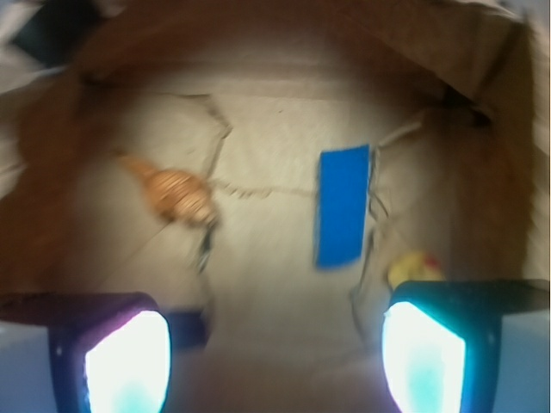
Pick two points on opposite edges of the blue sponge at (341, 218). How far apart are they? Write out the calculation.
Real span ≈ 7.1 cm
Edges: (339, 267), (346, 149)
Apparent span = √((346 - 339)² + (267 - 149)²) = 118 px
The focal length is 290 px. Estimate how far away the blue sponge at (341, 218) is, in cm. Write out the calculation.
Depth = focal length · real span / apparent span = 290 · 7.1 / 118 = 17.4 cm
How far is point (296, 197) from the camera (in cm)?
17.9
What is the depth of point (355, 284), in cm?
17.3
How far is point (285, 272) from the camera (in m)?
0.176
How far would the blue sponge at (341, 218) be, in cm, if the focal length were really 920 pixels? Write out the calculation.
Depth = focal length · real span / apparent span = 920 · 7.1 / 118 = 55.4 cm
